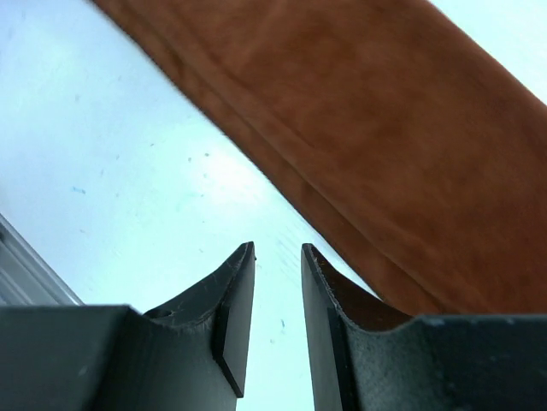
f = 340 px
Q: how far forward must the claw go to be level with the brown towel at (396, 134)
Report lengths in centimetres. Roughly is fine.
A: 9 centimetres
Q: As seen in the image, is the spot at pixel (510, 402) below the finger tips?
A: yes
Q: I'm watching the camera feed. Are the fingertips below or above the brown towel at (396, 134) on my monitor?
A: below
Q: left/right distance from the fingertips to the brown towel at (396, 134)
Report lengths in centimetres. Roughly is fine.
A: 7 centimetres to the right
